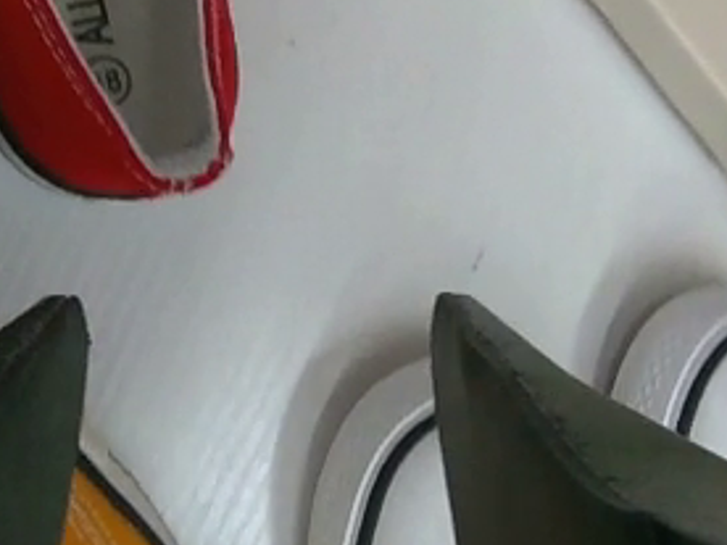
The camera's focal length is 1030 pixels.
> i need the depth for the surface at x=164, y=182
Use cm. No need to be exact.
20 centimeters
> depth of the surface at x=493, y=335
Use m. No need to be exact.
0.13 meters
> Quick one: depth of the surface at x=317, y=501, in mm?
285 millimeters
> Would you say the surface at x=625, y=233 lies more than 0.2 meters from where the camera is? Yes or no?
yes
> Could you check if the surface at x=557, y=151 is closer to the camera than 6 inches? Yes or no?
no
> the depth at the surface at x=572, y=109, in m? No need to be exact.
0.32 meters
